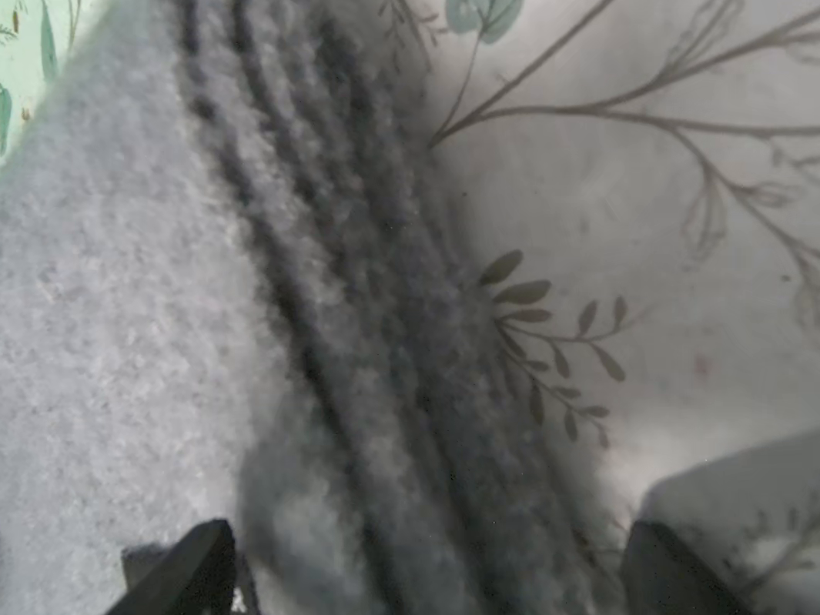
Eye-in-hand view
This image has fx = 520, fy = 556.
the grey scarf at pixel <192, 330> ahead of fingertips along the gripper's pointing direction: 0.018 meters
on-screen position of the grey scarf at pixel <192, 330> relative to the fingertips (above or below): above
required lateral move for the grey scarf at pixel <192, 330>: left
